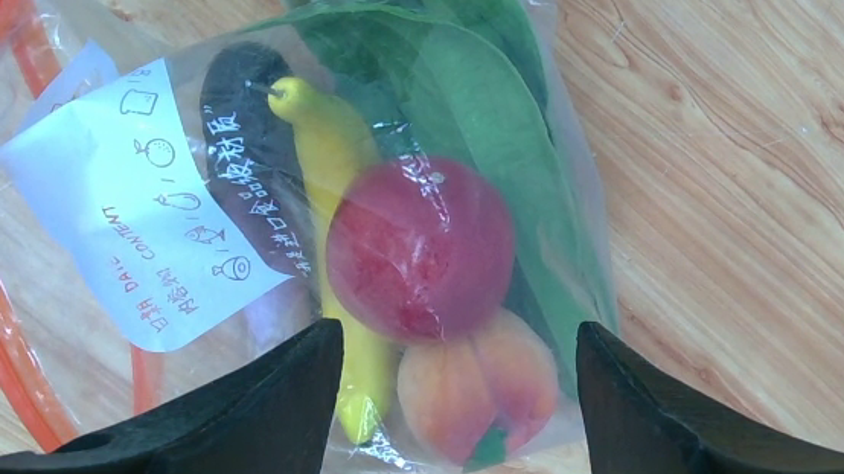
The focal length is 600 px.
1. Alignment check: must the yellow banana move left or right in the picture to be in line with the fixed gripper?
right
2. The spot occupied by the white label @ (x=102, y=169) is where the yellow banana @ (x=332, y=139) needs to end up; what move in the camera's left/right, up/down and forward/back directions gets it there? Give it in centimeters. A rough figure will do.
6 left, then 2 down, then 5 back
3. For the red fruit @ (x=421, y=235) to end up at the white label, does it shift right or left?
left
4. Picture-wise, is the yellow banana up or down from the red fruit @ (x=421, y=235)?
up
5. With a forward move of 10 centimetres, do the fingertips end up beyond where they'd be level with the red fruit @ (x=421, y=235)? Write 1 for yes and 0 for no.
1
